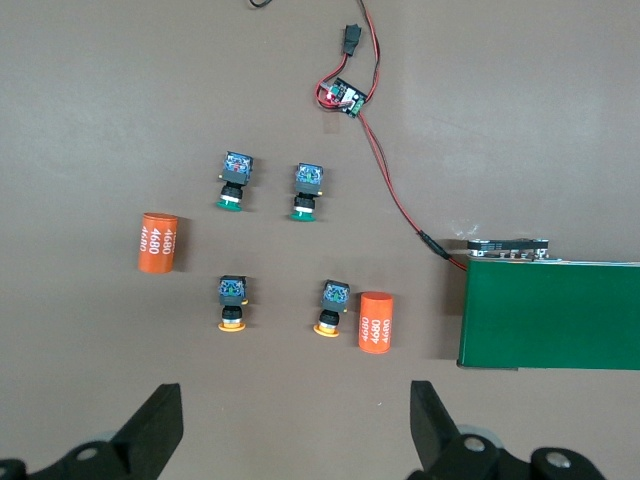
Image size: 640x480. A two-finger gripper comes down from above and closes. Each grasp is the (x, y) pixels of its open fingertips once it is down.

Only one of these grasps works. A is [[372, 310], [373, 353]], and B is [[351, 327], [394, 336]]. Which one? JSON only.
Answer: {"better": "B", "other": "finger_hits_object"}

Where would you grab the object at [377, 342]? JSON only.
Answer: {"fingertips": [[352, 318], [395, 320]]}

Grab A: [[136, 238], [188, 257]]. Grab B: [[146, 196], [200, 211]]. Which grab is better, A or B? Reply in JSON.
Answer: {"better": "A", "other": "misses"}

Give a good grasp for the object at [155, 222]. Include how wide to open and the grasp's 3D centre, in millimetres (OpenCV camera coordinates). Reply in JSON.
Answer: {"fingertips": [[139, 226], [187, 247]], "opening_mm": 74, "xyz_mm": [-230, -10, 558]}

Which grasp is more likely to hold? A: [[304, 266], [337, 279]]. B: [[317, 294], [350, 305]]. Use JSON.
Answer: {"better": "B", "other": "finger_hits_object"}

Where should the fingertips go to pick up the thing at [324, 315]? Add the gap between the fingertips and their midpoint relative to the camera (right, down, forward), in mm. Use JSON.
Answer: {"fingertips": [[315, 302], [351, 310]], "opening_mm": 56, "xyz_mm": [15, 93, 582]}

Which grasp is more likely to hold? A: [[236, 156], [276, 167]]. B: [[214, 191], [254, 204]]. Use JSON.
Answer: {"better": "B", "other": "finger_hits_object"}

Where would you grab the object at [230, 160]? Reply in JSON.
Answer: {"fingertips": [[216, 175], [256, 186]]}

